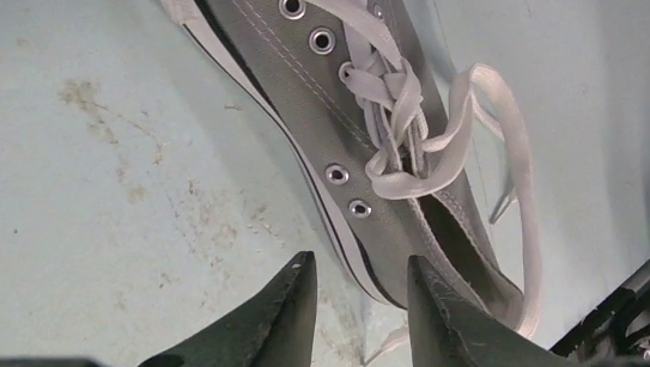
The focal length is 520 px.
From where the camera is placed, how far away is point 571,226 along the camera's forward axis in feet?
1.14

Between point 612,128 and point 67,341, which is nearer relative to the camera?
point 67,341

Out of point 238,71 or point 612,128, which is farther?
point 612,128

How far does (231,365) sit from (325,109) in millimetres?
130

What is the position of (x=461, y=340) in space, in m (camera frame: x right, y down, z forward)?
(0.022, 0.026, 0.082)

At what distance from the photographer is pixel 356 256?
9.43 inches

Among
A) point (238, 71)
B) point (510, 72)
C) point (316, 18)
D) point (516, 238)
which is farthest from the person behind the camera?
point (516, 238)

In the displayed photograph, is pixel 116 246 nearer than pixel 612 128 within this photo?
Yes

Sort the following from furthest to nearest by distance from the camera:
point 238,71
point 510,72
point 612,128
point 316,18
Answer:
point 612,128 > point 510,72 > point 238,71 > point 316,18

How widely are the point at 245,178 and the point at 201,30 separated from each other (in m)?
0.07

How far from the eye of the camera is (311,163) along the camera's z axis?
0.666 ft

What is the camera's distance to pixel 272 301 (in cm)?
10.5

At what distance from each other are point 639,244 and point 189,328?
36.1cm

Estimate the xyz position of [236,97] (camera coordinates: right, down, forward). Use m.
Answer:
(-0.037, -0.036, 0.220)

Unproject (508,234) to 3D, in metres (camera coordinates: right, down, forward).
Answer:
(0.116, 0.033, 0.317)

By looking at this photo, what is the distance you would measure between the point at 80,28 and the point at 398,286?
0.527 feet

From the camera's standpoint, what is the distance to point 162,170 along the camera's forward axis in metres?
0.21

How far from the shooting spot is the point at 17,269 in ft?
0.63

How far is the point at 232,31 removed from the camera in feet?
0.59

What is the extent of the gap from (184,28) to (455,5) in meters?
0.15

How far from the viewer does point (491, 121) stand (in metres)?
0.29

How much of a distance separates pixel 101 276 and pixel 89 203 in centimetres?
2.9

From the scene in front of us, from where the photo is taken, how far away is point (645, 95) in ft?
1.21
